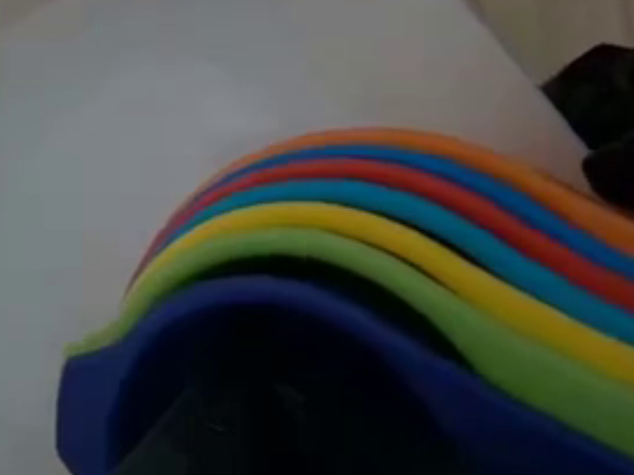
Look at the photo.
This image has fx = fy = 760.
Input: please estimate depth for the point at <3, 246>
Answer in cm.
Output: Maybe 15.5 centimetres.
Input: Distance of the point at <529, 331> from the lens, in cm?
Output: It's roughly 8.7 centimetres from the lens.
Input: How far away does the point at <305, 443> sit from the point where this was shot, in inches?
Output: I'd say 3.2 inches.
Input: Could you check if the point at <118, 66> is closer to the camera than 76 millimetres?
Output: no
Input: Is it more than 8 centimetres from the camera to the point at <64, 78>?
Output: yes
